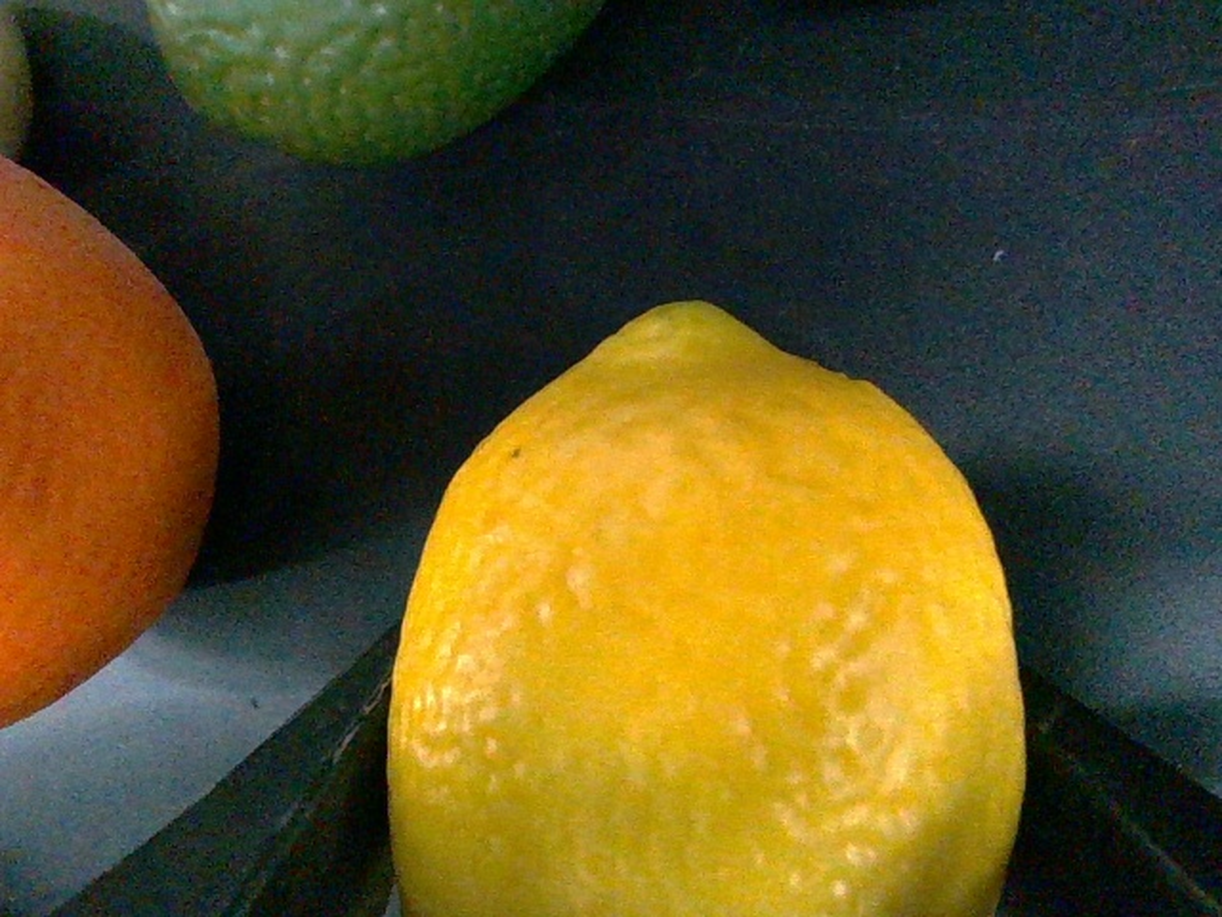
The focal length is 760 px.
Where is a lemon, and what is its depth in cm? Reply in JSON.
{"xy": [709, 650], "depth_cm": 6.1}
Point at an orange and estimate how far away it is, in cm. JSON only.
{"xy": [77, 442], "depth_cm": 9.7}
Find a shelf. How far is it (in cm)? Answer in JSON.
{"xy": [1072, 287], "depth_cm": 10.5}
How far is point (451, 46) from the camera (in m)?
0.097
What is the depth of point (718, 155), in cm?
12.0
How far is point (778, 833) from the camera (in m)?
0.058
